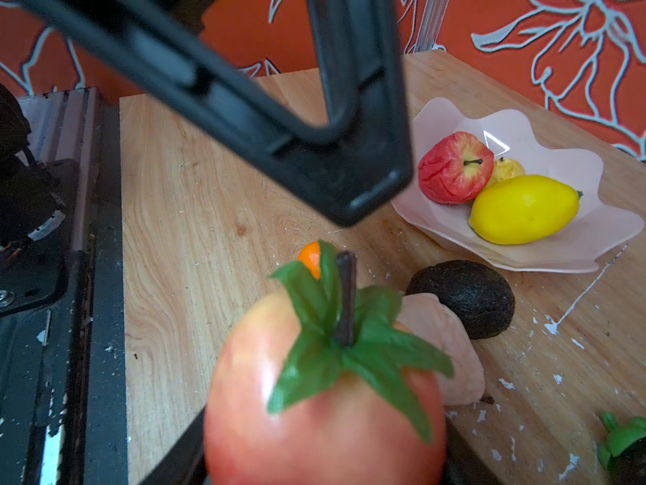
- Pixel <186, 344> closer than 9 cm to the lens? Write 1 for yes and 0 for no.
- 0
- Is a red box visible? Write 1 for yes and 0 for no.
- 0
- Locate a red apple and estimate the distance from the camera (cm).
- <455, 168>, 28.7 cm
